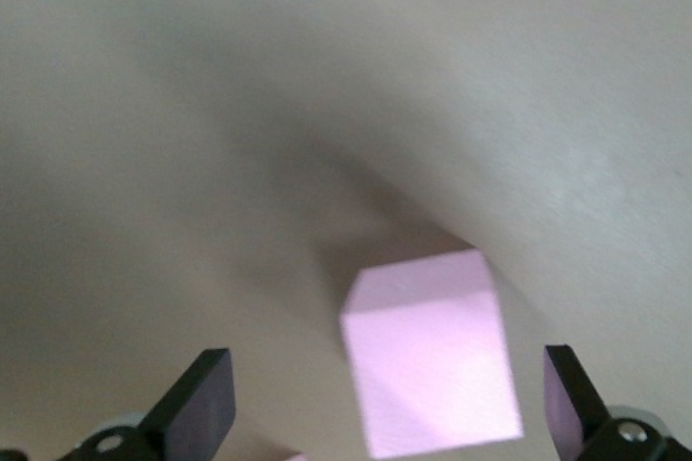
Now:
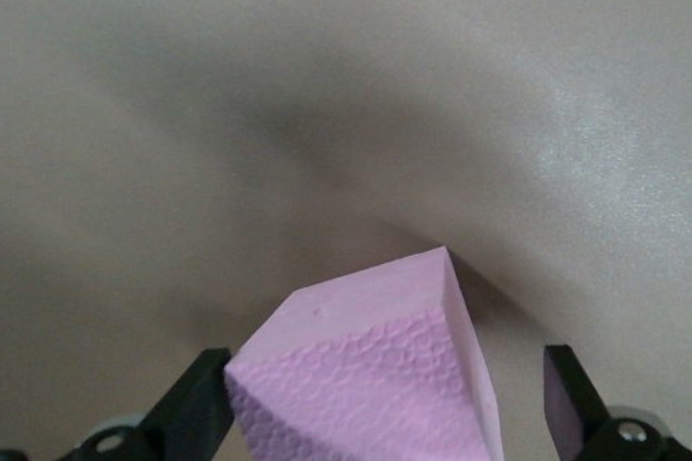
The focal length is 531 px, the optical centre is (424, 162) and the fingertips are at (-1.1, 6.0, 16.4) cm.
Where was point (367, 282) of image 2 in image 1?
[425, 271]
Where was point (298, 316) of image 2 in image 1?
[382, 289]
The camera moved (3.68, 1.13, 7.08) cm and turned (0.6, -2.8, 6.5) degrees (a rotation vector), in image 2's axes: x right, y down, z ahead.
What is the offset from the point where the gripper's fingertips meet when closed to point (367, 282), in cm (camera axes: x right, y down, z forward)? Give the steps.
In image 1: (425, 271)
Lens distortion: small
Corrected for the turn = (425, 271) rotated by (-0.6, 2.8, -6.5) degrees = (464, 275)
Parallax in x = 464 - 367 = 97 px
Pixels from centre = 464 - 424 = 40 px
Depth = (focal length * move right - pixels from centre * move ahead) / parallax = (531 * 3.68 - 40 * 7.08) / 97 = (1954.08 - 283.2) / 97 = 1670.88 / 97 = 17.2 cm
Right of the camera = (x - centre x) * depth / focal length = (367 - 424) * 17.2 / 531 = -1.8 cm
Down from the camera = (y - centre y) * depth / focal length = (282 - 162) * 17.2 / 531 = 3.9 cm
Offset = (right, down, depth) - fingertips = (-1.8, 3.9, 17.2) - (-1.1, 6.0, 16.4) = (-0.7, -2.1, 0.8) cm
Between the fingers? no
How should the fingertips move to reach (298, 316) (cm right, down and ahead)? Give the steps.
In image 1: (382, 289)
Lens distortion: small
Corrected for the turn = (382, 289) rotated by (-0.6, 2.8, -6.5) degrees = (423, 297)
Parallax in x = 423 - 298 = 125 px
Pixels from centre = 423 - 424 = -1 px
Depth = (focal length * move right - pixels from centre * move ahead) / parallax = (531 * 3.68 - (-1) * 7.08) / 125 = (1954.08 - (-7.08)) / 125 = 1961.16 / 125 = 15.7 cm
Right of the camera = (x - centre x) * depth / focal length = (298 - 424) * 15.7 / 531 = -3.7 cm
Down from the camera = (y - centre y) * depth / focal length = (316 - 162) * 15.7 / 531 = 4.6 cm
Offset = (right, down, depth) - fingertips = (-3.7, 4.6, 15.7) - (-1.1, 6.0, 16.4) = (-2.6, -1.4, -0.7) cm
Between the fingers? maybe
